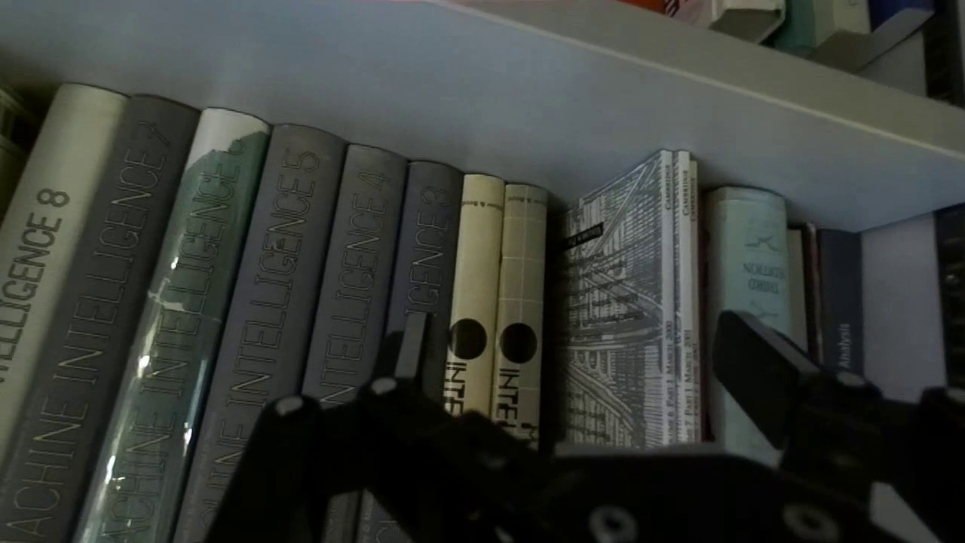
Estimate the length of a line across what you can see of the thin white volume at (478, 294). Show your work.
True span ≈ 2.6 cm
Opposite edges: (454, 293), (496, 296)
Apparent span = √((496 − 454)² + (296 − 293)²) = 42 px
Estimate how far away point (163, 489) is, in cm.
25.0
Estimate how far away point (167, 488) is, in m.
0.251
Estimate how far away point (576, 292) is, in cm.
32.6
